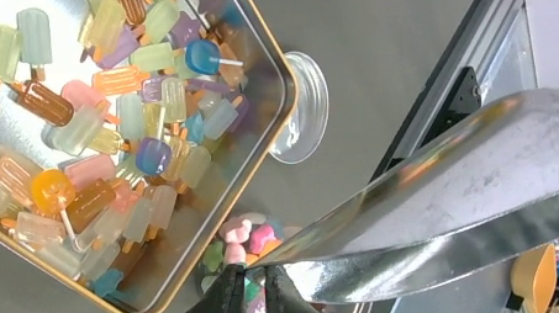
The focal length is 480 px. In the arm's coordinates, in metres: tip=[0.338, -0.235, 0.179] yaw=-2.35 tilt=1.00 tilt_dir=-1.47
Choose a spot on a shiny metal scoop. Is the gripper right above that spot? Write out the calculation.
Shiny metal scoop: at (538, 165)
Going straight down, the gripper lands at: (59, 217)
Gap right in the picture ≈ 0.033 m
Gap up in the picture ≈ 0.035 m
Picture right, in the arm's axes = (cos(yaw), sin(yaw)) = (cos(-2.35), sin(-2.35)) = (-0.703, -0.711)
Picture up, in the arm's axes = (-sin(yaw), cos(yaw)) = (0.711, -0.703)
Move = gap right * picture right + gap up * picture up = 0.033 * (-0.703, -0.711) + 0.035 * (0.711, -0.703) = (0.002, -0.048) m
Target = tip + move = (0.338, -0.235) + (0.002, -0.048) = (0.340, -0.283) m
Length of the move = sqrt(0.002^2 + (-0.048)^2) = 0.048 m
Lined up (within 0.02 m)? 0.048 >= 0.02, so no
